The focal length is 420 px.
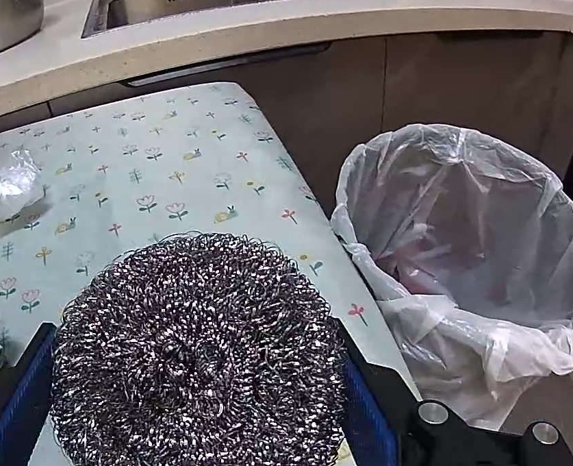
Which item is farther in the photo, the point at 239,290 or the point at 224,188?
the point at 224,188

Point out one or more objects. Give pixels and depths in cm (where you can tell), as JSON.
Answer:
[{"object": "lined bin", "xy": [565, 308]}, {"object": "round steel scourer", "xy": [200, 399], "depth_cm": 8.5}]

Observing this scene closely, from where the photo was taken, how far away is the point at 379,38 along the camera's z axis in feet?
1.94

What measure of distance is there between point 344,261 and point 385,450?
0.22 m

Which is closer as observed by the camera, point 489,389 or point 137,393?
point 137,393

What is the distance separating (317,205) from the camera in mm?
335

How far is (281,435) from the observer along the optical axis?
0.09 m

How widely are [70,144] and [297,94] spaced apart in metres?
0.34

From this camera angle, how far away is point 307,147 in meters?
0.68

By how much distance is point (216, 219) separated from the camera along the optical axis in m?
0.32

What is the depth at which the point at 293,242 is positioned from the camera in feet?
0.99

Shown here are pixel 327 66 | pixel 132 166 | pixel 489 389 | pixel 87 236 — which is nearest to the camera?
pixel 489 389

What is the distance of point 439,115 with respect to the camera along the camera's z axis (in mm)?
735

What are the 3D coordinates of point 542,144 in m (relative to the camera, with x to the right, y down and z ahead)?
(0.655, -0.207, 0.908)

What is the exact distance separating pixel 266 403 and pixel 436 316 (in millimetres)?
185

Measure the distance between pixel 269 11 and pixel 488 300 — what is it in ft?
1.55

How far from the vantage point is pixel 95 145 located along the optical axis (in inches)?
16.50

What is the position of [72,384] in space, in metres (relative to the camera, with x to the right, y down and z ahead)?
(-0.048, 0.036, 0.084)
